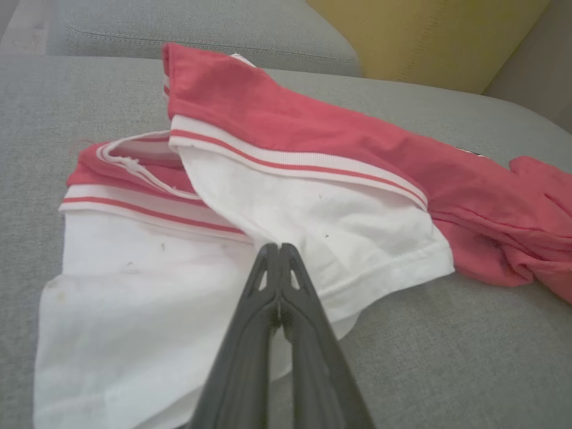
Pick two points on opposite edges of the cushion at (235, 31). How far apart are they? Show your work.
Physical size ~ 51.7 cm
Endpoints: (56, 19), (344, 39)
Size in the image = sqrt((344 - 56)**2 + (39 - 19)**2) = 289 px
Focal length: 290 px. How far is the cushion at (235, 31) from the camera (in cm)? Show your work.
Depth = focal length * physical size / size in the image = 290 * 51.7 / 289 = 51.9 cm
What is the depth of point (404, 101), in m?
0.353
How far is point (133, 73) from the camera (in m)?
0.262
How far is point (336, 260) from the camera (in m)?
0.141
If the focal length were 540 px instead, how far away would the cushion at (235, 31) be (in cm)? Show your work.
Depth = focal length * physical size / size in the image = 540 * 51.7 / 289 = 96.6 cm
